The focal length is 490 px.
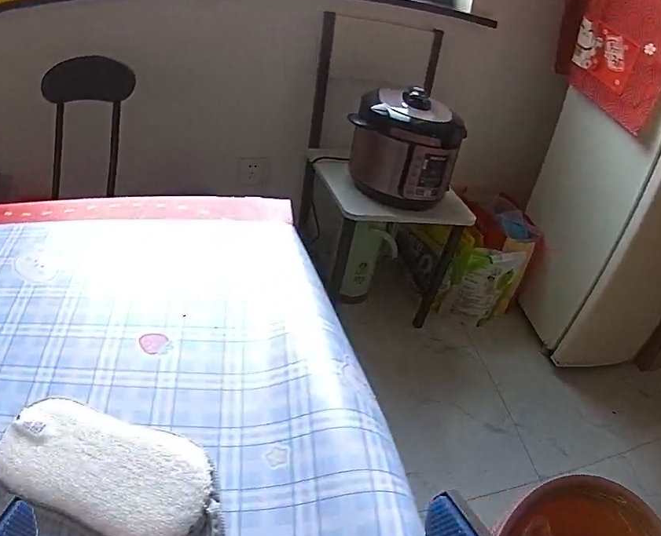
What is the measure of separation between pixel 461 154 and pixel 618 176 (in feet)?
1.87

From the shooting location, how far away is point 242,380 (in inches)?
14.39

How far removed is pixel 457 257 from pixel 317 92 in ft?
2.12

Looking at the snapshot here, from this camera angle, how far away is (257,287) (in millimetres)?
451

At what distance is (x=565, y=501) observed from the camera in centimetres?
37.6

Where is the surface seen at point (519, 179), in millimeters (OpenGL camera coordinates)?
(726, 357, -1738)

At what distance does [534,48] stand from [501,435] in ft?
4.04

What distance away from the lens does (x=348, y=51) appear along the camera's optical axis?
1.31 metres

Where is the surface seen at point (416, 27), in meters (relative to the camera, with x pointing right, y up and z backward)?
(0.285, 0.723, -1.314)

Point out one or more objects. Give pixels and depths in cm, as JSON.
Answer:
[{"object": "brown bin", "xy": [595, 535], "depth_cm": 38.4}, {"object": "sponge", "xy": [104, 472], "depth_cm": 26.2}]

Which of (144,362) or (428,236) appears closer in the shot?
(144,362)

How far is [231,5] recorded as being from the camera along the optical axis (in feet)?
3.74

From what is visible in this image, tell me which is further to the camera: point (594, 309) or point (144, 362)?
point (594, 309)

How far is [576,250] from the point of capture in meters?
1.42

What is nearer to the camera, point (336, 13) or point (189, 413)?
point (189, 413)

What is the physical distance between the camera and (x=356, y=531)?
255 mm

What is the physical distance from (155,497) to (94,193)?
4.204 feet

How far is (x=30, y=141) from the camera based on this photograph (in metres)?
1.16
